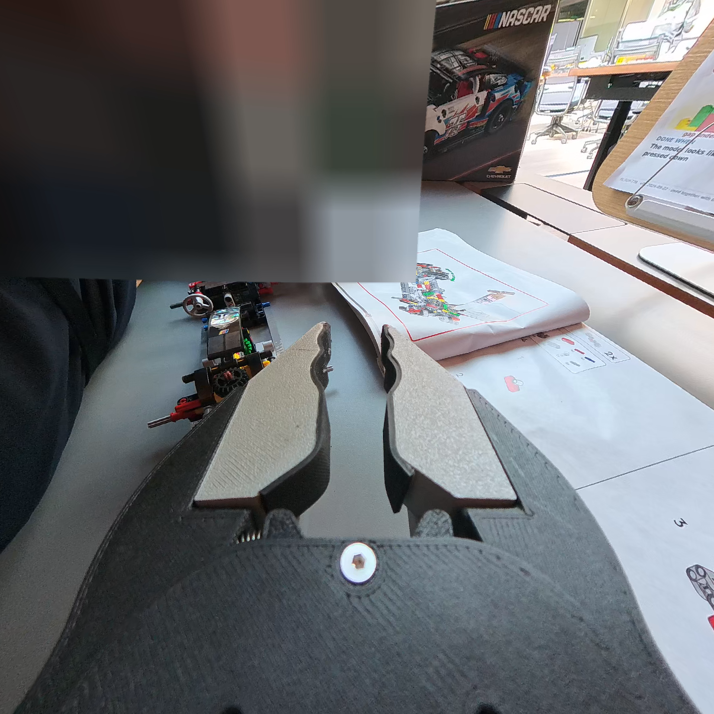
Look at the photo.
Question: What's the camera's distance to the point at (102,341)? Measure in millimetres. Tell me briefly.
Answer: The z-distance from the camera to the point at (102,341) is 279 millimetres.

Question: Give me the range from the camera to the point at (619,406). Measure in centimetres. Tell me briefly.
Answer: The z-distance from the camera to the point at (619,406) is 20.3 centimetres.

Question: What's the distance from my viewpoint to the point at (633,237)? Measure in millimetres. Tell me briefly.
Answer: Looking through the camera, the point at (633,237) is about 400 millimetres away.

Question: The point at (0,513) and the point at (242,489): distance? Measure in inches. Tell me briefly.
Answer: The estimated distance from the point at (242,489) to the point at (0,513) is 8.2 inches.

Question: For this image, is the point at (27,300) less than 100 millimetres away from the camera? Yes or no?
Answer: no

